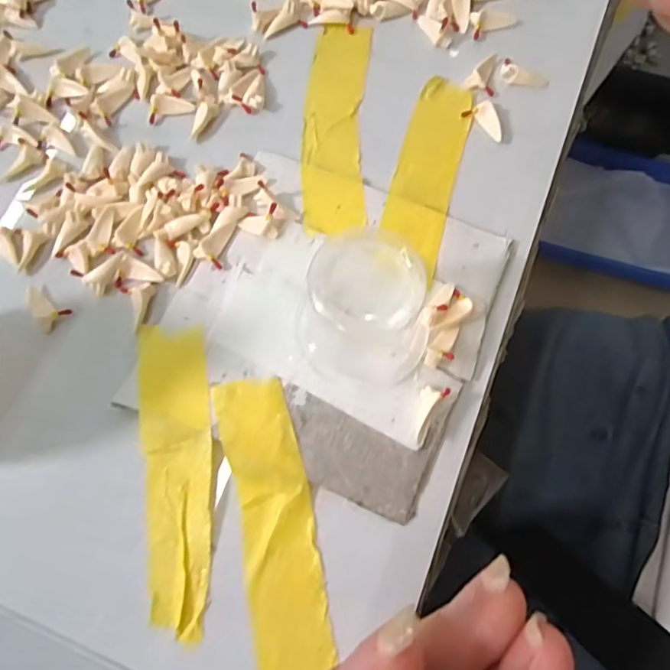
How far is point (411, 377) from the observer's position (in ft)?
0.484

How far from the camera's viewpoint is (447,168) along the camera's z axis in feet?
0.568

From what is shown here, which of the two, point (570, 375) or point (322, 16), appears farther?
point (570, 375)

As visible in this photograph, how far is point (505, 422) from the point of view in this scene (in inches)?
12.98

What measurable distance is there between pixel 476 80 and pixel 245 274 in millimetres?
105

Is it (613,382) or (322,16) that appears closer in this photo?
(322,16)

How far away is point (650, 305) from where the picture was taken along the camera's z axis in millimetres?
940

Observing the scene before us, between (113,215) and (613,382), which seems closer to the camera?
(113,215)

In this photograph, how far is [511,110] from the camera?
180 mm

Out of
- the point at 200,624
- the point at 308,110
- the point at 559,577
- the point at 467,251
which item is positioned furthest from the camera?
the point at 559,577

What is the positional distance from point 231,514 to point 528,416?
0.237 m

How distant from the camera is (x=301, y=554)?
13.9 cm

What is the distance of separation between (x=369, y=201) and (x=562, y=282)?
35.47 inches

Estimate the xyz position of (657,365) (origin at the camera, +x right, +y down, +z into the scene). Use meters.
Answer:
(0.198, 0.019, 0.318)

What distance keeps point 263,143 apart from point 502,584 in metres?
0.151

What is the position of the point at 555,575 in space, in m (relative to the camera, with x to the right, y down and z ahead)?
(0.114, 0.124, 0.266)

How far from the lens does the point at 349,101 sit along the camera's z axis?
0.182 meters

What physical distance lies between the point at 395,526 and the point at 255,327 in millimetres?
69

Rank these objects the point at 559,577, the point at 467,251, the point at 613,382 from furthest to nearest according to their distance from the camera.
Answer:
the point at 613,382 > the point at 559,577 > the point at 467,251

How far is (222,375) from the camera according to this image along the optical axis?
0.151 meters

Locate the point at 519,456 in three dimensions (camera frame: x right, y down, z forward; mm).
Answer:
(115, 76, 323)

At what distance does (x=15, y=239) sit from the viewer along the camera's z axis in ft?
0.555

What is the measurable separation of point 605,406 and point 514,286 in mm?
190
